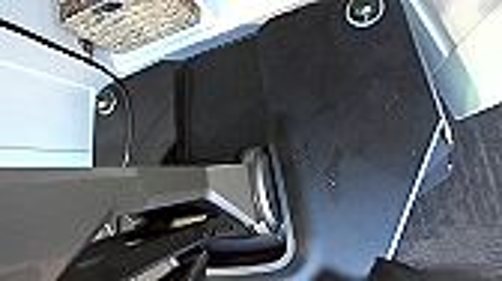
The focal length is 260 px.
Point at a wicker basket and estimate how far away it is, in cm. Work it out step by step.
Location: (121, 25)
Endpoints: (64, 26), (192, 26)
Span in pixels = 192 − 64 = 128 px
True span ≈ 32.2 cm
Distance = focal length × true span / span in pixels = 260 × 32.2 / 128 = 65.4 cm
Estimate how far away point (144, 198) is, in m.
0.18
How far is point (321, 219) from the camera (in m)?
0.37
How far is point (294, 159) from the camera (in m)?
0.40
